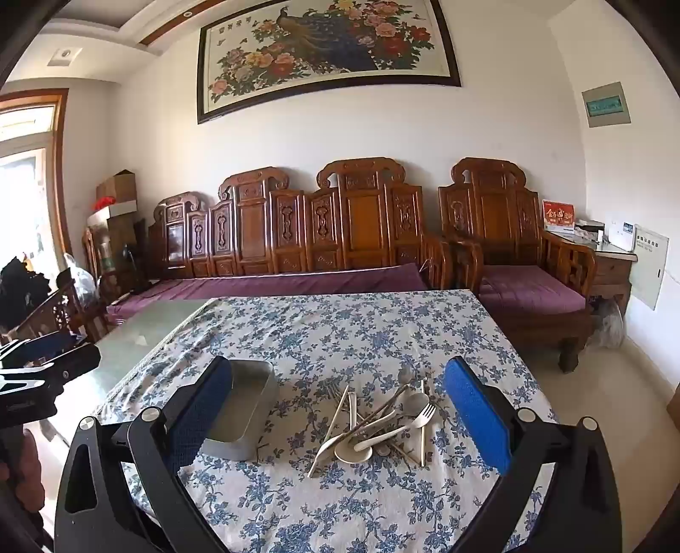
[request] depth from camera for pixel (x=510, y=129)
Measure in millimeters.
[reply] Somewhere near 1179 mm.
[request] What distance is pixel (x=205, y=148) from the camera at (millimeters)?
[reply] About 1521 mm.
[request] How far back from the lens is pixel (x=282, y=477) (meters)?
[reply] Maybe 0.304 m.
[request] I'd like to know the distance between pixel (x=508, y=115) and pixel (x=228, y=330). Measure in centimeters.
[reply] I get 193.1 cm.
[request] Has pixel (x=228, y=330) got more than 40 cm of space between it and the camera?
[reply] yes
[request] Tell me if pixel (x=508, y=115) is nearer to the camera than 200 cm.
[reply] yes
